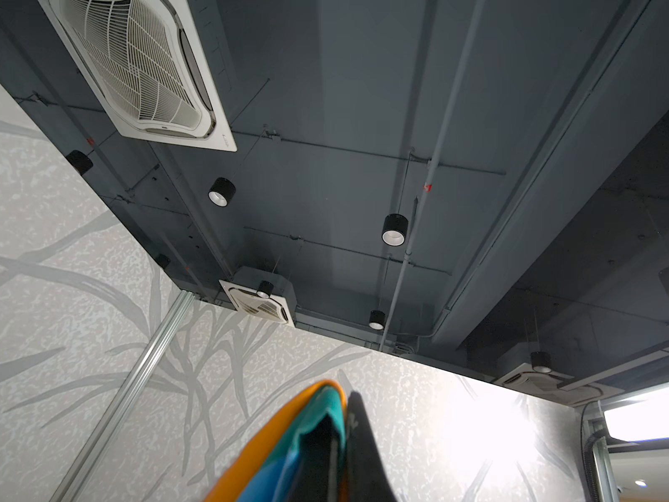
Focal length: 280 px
**Can you measure the spot at pixel [494, 123] to the spot at pixel [615, 403] in metres?**
The direct distance between the spot at pixel [494, 123] and the spot at pixel [615, 403] works out to 2.12 m.

**Who's farther from the camera here, the spot at pixel [615, 403] or the spot at pixel [238, 32]?**
Depth comparison of the spot at pixel [615, 403] and the spot at pixel [238, 32]: the farther is the spot at pixel [238, 32].

**Which of these two is further from the camera: the spot at pixel [494, 123], the spot at pixel [573, 195]?**
Of the spot at pixel [494, 123] and the spot at pixel [573, 195], the one sitting further away is the spot at pixel [494, 123].

